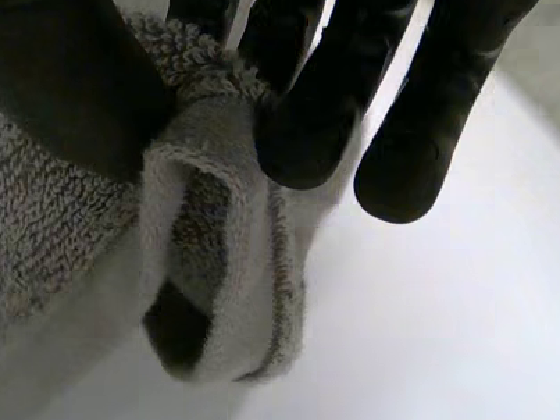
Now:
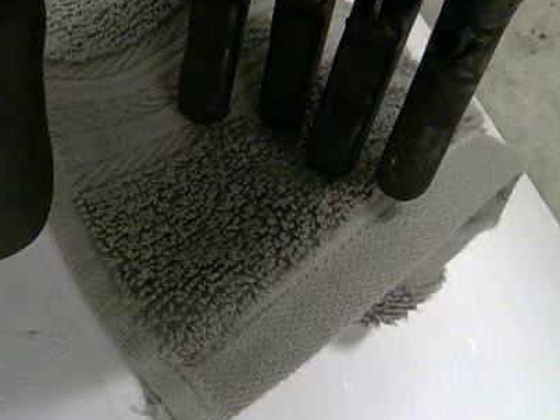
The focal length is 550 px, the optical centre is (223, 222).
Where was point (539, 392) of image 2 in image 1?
[543, 407]
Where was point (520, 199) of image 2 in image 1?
[552, 184]
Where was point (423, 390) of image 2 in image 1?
out of view
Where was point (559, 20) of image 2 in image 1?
out of view
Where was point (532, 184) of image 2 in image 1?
out of view
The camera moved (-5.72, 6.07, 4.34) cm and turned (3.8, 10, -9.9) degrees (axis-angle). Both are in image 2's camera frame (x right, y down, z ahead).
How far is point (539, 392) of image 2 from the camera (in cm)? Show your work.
Match in image 1: (543, 407)
Lens distortion: small
Corrected for the turn = (543, 407) rotated by (-3.8, -10, 9.9) degrees = (396, 475)
Disparity in x = 396 - 539 = -143 px
Pixels from centre = 396 - 223 = 173 px
Depth = (focal length × move right - pixels from centre × move ahead) / disparity = (550 × (-5.72) - 173 × 4.34) / (-143) = (-3146 - 750.82) / (-143) = -3896.82 / (-143) = 27.3 cm
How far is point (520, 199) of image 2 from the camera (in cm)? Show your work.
Match in image 1: (552, 184)
Lens distortion: small
Corrected for the turn = (552, 184) rotated by (-3.8, -10, 9.9) degrees = (432, 267)
Disparity in x = 432 - 520 = -88 px
Pixels from centre = 432 - 223 = 209 px
Depth = (focal length × move right - pixels from centre × move ahead) / disparity = (550 × (-5.72) - 209 × 4.34) / (-88) = (-3146 - 907.06) / (-88) = -4053.06 / (-88) = 46.1 cm
